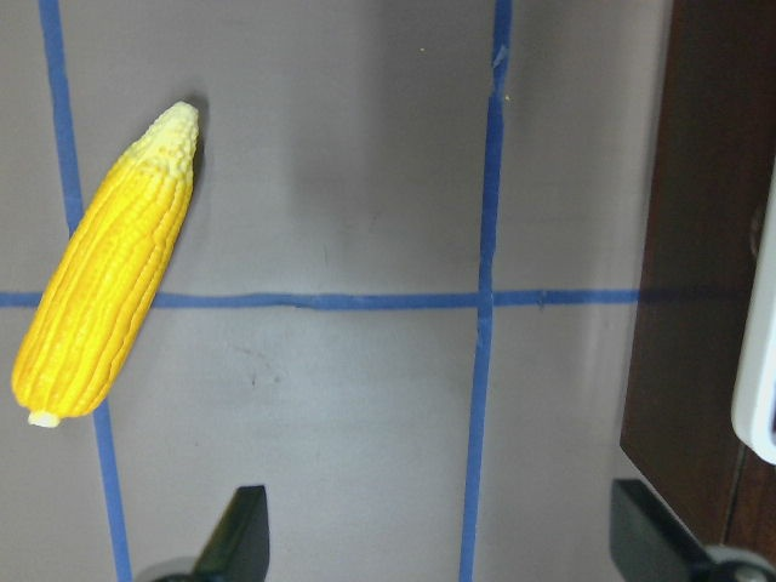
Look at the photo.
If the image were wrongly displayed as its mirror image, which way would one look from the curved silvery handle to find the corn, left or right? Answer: right
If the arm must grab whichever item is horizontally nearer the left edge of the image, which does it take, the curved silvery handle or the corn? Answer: the corn
